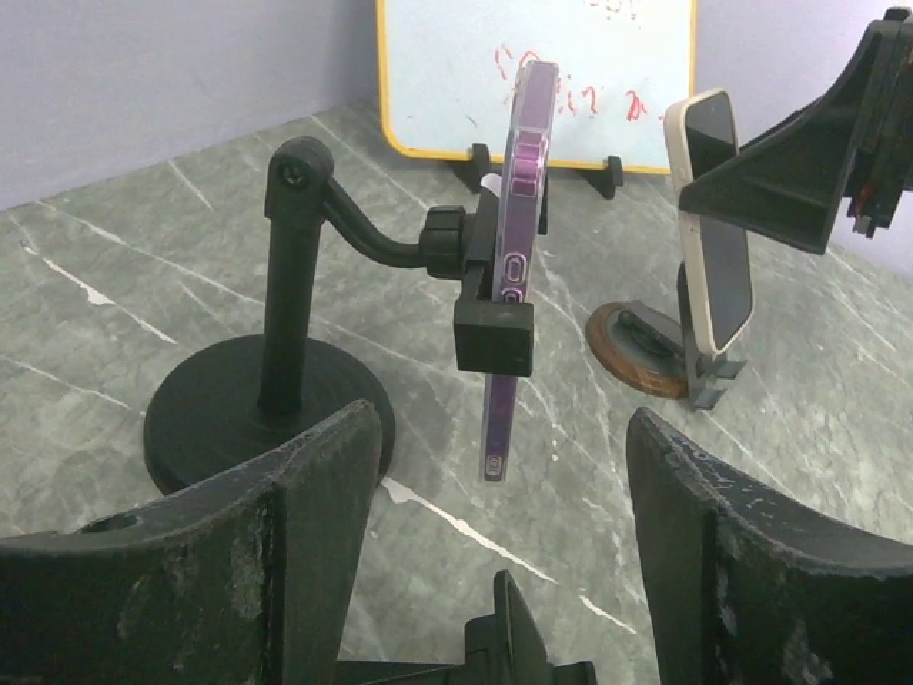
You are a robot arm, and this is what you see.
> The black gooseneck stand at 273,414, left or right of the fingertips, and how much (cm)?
11.1 centimetres to the left
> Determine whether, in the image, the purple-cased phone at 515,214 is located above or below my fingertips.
above
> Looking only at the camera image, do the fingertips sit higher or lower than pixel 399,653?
higher
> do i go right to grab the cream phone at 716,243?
yep
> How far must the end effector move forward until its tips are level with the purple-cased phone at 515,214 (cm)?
4.6 centimetres
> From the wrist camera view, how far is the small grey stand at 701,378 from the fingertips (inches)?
11.0 inches
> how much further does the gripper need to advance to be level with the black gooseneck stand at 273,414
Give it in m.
0.072 metres
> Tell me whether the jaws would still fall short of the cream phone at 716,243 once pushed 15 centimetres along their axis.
yep
